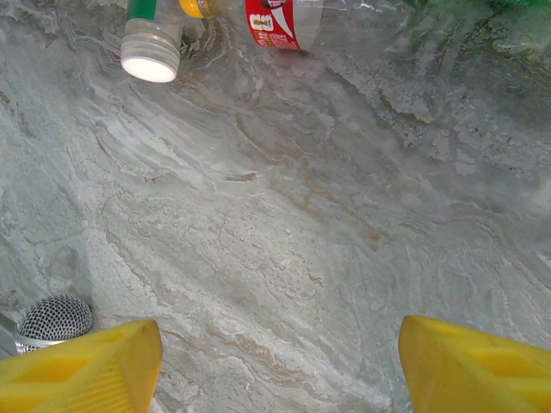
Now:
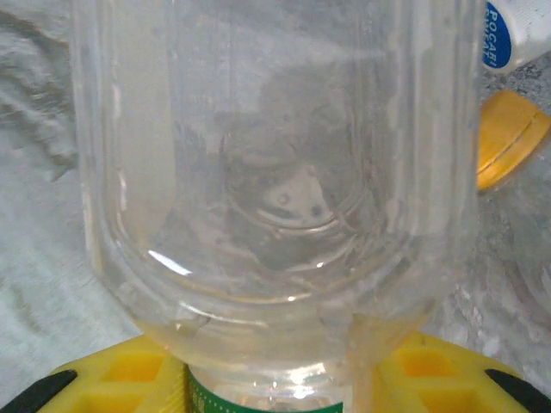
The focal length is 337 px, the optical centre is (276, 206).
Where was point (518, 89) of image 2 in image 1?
out of view
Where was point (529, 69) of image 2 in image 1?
out of view
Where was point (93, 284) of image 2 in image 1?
[63, 100]
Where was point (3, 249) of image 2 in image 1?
[16, 92]
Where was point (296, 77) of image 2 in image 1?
out of view
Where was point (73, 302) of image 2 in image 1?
[51, 114]
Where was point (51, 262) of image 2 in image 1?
[41, 94]
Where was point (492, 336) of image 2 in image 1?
[259, 78]
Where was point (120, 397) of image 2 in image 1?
on the gripper
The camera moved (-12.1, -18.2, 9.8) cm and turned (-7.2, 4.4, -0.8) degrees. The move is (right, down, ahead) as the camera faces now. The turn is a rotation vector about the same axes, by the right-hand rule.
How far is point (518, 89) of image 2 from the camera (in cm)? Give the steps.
Same point in image 1: out of view, so can't triangulate
Depth by eye ~ 13.4 cm
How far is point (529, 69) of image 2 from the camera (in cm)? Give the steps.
Same point in image 1: out of view, so can't triangulate
Depth by eye ~ 13.3 cm
